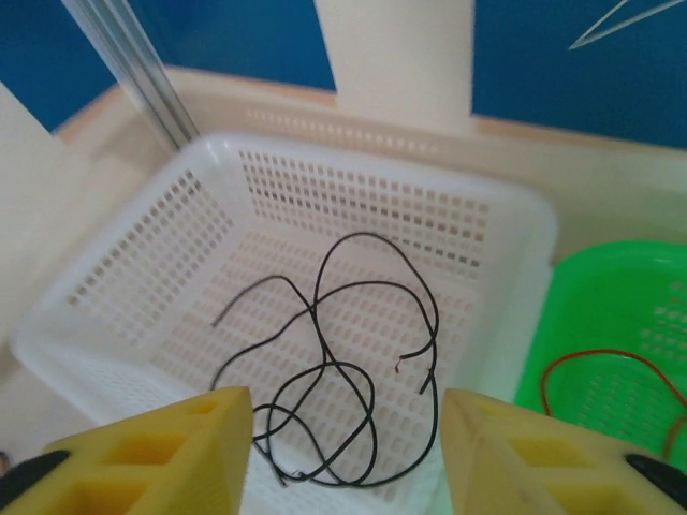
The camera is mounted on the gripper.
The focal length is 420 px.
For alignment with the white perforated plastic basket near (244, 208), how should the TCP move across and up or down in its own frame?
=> The alignment correction needed for the white perforated plastic basket near (244, 208) in the gripper's own frame is 11.2 centimetres to the left and 8.8 centimetres down.
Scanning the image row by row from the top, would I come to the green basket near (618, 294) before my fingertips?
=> Yes.
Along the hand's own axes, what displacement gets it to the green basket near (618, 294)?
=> In the end effector's frame, the offset from the fingertips to the green basket near (618, 294) is 17.7 centimetres to the right, 7.1 centimetres down and 16.5 centimetres forward.
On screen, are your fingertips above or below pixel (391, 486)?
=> The fingertips appear above pixel (391, 486) in the image.
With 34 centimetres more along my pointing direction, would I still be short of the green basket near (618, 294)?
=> no
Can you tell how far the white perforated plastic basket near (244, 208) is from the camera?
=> The distance between the lens and the white perforated plastic basket near (244, 208) is 46.3 centimetres.
